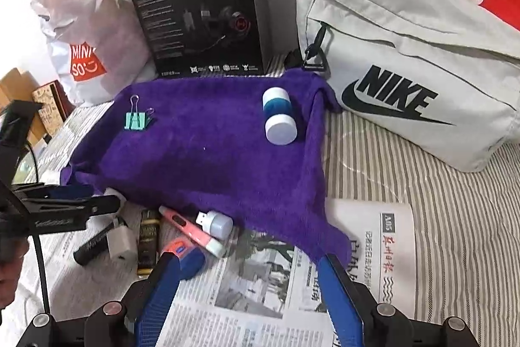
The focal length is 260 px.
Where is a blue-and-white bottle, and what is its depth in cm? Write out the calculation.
Pixel: (278, 117)
Edges: (265, 118), (293, 113)
Size in pixels = √((293 - 265)² + (118 - 113)²) = 28 px
Real size ≈ 3.3 cm
Depth = focal length × real size / size in pixels = 260 × 3.3 / 28 = 30.6 cm
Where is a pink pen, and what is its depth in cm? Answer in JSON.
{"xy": [191, 227], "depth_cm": 24.5}
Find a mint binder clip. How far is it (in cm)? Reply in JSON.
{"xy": [137, 120], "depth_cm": 36.4}
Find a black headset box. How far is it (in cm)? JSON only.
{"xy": [202, 14], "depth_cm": 33.7}
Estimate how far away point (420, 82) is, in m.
0.21
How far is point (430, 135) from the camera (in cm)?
24.4
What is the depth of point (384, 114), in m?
0.28
